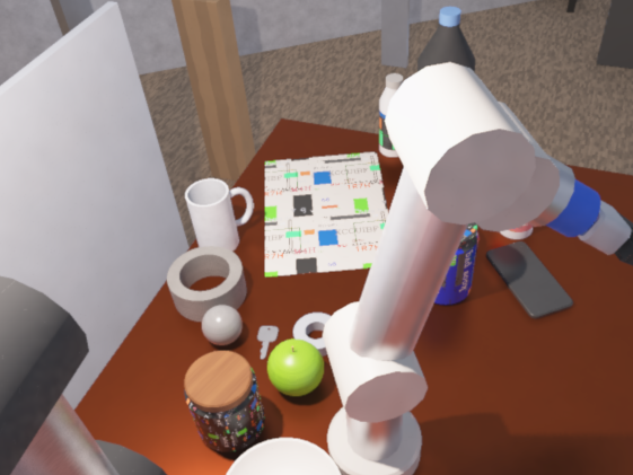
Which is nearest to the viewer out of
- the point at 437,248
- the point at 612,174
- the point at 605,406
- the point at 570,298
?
the point at 437,248

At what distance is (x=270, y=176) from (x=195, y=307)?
349 millimetres

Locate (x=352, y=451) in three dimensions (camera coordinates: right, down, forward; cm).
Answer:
(4.3, 25.4, 77.7)

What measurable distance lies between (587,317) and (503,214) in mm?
418

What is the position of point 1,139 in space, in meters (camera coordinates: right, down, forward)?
(-0.525, -0.163, 1.119)

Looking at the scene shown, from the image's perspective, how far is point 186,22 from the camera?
2254 mm

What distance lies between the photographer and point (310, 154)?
126.5 cm

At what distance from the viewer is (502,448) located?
31.62 inches

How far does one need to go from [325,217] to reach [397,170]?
0.176 m

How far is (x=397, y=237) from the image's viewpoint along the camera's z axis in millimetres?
550

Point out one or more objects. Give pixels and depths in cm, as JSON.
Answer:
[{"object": "jar", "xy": [225, 401], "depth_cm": 75.8}, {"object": "phone", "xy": [528, 280], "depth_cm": 98.6}]

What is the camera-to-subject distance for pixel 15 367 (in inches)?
17.52

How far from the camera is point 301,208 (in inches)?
45.40

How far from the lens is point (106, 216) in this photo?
1.429 m

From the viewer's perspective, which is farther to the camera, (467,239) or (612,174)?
(612,174)

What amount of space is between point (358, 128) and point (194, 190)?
1.935m

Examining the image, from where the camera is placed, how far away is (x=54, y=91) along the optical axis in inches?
47.80

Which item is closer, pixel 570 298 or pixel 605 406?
pixel 605 406
